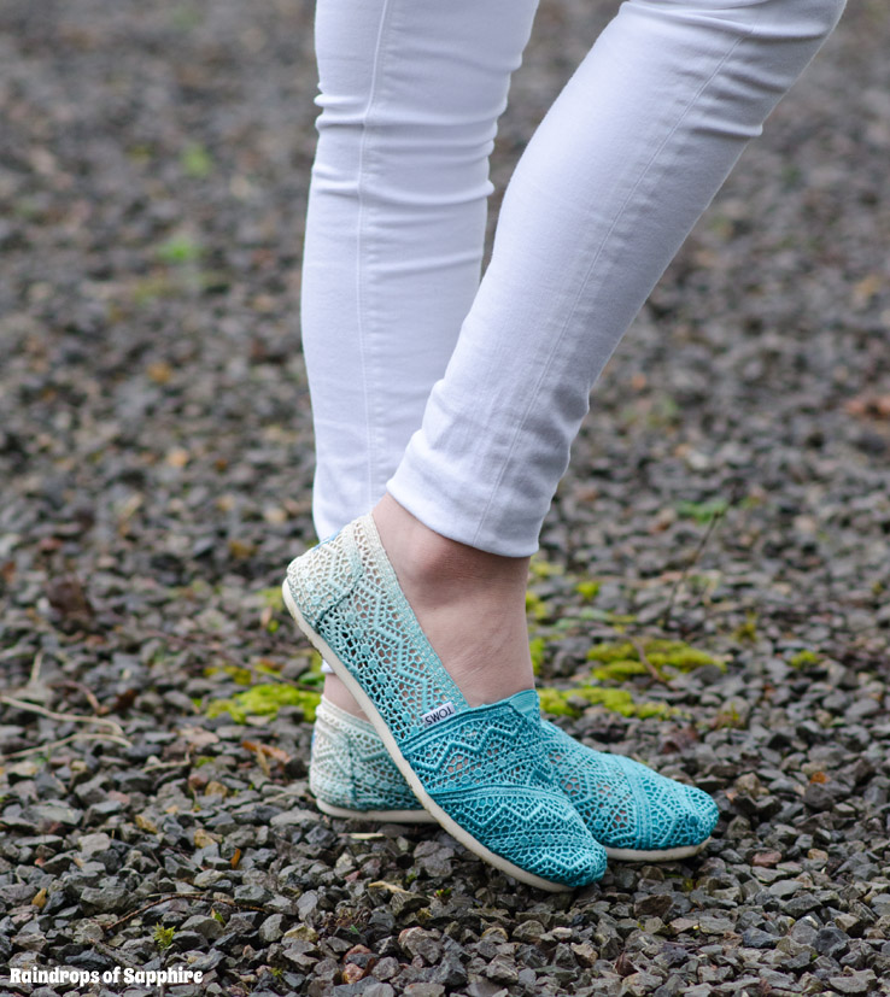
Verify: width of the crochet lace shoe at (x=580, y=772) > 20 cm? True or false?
False.
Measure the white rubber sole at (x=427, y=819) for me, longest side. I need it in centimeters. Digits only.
22.7
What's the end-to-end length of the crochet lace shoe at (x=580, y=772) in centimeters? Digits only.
23.3
